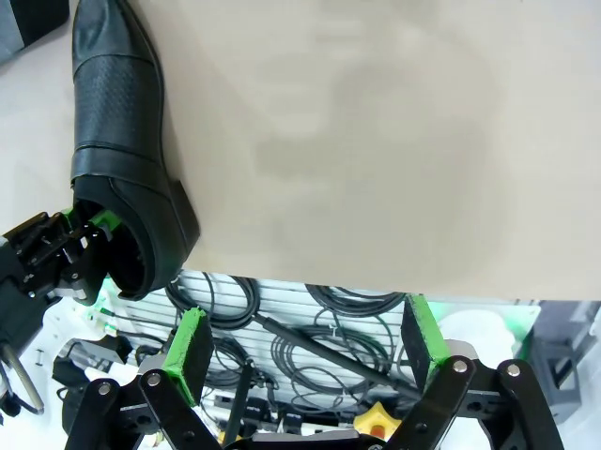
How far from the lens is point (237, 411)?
0.56 metres

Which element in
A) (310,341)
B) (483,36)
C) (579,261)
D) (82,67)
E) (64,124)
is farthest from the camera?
(310,341)

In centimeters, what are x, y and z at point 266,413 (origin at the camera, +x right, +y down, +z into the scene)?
(-8.6, 43.9, 75.1)

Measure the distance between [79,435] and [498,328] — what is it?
570mm

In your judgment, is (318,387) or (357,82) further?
(318,387)

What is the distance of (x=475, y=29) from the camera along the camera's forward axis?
7.22 inches

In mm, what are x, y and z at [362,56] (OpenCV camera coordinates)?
(42, -125, 214)

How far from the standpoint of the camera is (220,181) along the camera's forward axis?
296 millimetres

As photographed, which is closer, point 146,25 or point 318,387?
point 146,25

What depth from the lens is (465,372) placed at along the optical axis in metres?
0.09

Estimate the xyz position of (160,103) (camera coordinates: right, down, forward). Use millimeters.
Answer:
(-117, -108, 250)

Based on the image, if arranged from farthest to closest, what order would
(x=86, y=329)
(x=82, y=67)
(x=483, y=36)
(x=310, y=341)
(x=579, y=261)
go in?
(x=86, y=329), (x=310, y=341), (x=579, y=261), (x=82, y=67), (x=483, y=36)

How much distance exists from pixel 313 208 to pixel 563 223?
234 millimetres

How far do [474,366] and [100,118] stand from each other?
264 millimetres

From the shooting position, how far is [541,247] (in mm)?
263

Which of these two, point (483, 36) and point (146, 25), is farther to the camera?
point (146, 25)

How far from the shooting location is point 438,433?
0.07 m

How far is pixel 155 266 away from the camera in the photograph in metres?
0.26

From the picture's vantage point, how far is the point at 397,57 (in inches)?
8.25

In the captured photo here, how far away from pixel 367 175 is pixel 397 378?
50.7 cm

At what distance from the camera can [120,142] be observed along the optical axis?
0.22m

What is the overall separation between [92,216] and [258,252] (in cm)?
16.1
